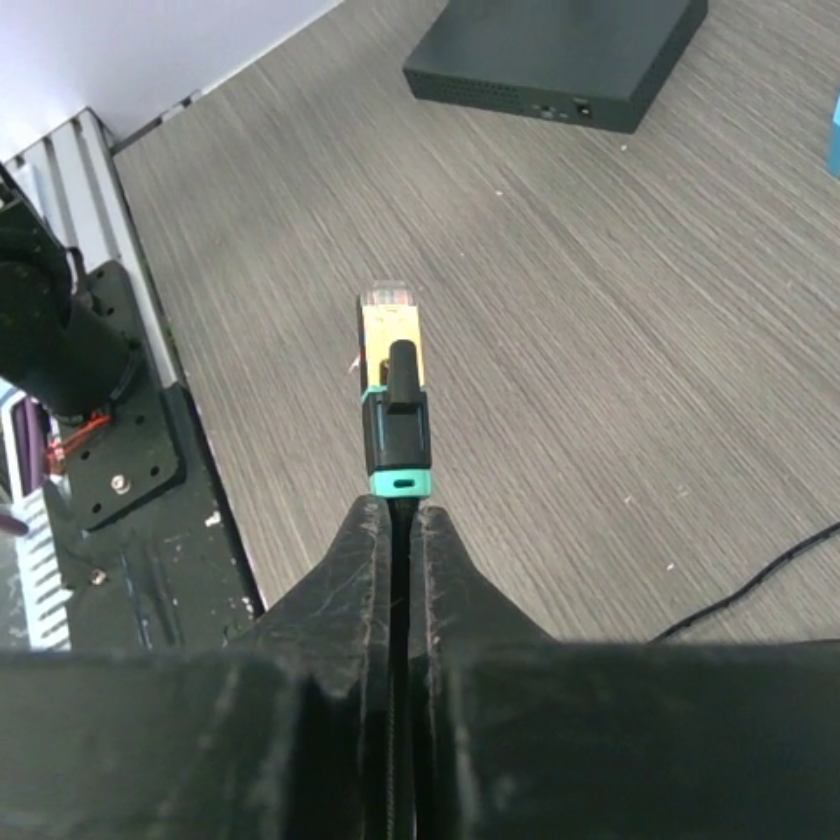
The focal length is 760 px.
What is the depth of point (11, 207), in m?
0.35
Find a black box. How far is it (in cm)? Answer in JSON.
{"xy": [550, 60], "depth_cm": 43.7}
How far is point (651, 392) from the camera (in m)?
0.35
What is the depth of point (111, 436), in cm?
44.5
